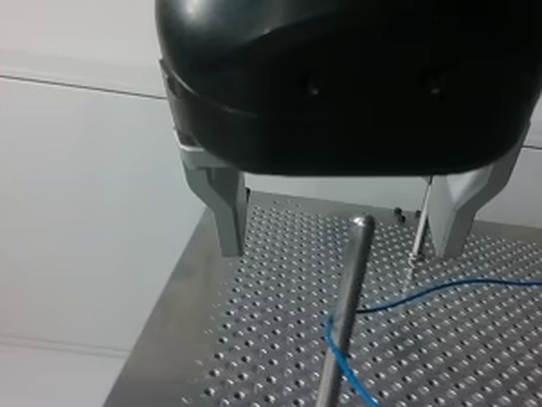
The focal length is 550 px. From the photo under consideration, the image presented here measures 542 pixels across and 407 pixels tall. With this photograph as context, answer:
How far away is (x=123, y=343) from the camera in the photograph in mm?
1452

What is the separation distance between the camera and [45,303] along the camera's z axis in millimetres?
1416

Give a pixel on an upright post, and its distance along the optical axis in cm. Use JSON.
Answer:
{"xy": [346, 316], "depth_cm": 27.8}

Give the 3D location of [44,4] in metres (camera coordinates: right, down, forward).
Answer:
(-0.492, -0.433, 1.235)

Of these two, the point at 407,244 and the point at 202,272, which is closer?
the point at 202,272

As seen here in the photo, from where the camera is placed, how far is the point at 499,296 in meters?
0.545

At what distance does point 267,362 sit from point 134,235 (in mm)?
984

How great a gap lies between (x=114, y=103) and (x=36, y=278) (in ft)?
1.640

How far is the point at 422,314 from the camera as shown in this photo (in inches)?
19.43

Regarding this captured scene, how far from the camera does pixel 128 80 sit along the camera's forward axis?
1.226 meters

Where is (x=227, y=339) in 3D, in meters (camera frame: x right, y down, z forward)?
(-0.033, 0.105, 0.424)

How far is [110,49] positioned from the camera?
1254mm

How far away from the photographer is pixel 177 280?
0.503 meters

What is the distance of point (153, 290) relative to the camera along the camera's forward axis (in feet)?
4.562

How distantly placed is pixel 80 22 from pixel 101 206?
0.409 m

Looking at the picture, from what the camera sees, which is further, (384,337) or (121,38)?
(121,38)

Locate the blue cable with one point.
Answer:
(496, 281)

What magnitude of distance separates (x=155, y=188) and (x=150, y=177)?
28 millimetres

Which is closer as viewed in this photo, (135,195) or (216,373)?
(216,373)
